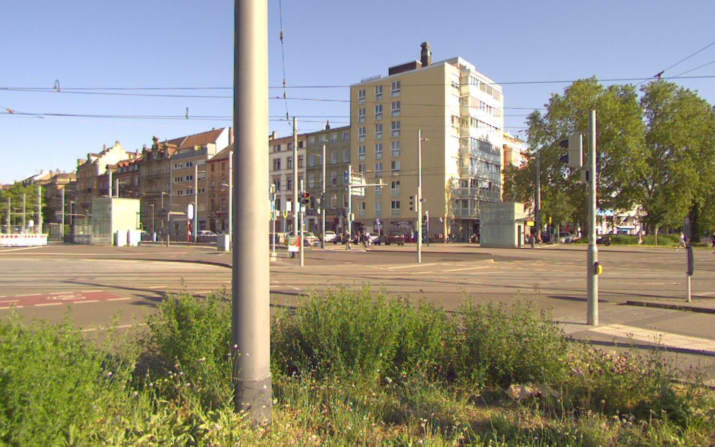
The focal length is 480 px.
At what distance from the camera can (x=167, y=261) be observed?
68.5ft

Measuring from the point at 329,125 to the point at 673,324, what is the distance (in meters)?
69.7

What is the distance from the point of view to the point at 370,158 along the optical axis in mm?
70845

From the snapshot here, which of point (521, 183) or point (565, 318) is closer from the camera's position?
point (565, 318)

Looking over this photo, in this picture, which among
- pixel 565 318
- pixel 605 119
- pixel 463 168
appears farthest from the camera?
pixel 463 168

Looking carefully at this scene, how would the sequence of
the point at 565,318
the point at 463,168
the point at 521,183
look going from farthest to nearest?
the point at 463,168 → the point at 521,183 → the point at 565,318

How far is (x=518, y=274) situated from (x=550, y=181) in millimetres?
56320

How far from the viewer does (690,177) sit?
57.0 m

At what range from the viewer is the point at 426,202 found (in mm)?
65352

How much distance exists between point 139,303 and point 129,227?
3672 centimetres

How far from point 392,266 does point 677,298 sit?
33.5 feet

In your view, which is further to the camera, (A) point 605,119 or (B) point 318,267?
(A) point 605,119

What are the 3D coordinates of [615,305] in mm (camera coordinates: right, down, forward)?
(5201, 1585, 10207)

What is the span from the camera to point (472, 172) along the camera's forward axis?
68.4 metres

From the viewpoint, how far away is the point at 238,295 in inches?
421

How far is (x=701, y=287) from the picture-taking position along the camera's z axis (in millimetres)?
13199

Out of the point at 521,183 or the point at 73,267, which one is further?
the point at 521,183

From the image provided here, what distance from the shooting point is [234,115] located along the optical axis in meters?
3.44

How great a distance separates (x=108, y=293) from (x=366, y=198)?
61.2 m

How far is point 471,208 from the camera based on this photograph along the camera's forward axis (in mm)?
68521

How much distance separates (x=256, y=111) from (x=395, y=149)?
66.3 m

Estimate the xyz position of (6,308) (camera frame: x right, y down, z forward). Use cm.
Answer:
(-654, 152, 849)

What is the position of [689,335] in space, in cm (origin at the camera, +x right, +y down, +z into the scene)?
(470, 153, 725)
